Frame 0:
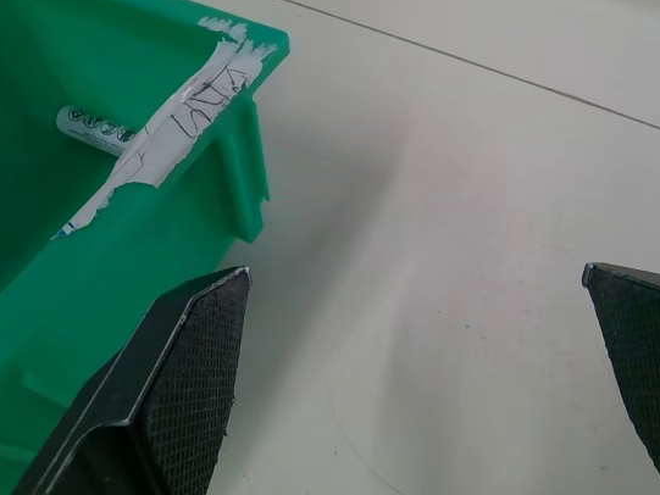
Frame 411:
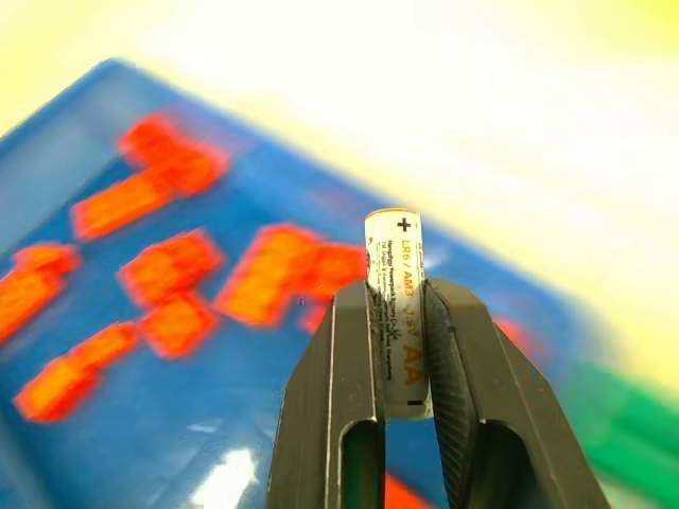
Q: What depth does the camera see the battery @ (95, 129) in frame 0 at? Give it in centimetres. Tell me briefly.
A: Depth: 20.1 centimetres.
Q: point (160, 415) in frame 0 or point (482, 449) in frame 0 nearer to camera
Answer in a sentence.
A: Point (160, 415) in frame 0 is closer.
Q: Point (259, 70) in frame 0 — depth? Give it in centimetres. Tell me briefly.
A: Around 14.4 centimetres.
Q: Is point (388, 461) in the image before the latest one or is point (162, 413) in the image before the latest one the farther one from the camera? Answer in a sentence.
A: Point (388, 461) in the image before the latest one, it's more distant.
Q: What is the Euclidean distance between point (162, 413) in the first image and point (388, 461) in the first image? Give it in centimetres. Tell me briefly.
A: 10.8 centimetres or so.
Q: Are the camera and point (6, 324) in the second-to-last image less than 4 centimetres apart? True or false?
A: False
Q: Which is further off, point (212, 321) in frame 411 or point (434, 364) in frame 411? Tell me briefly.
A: Looks like point (212, 321) in frame 411.
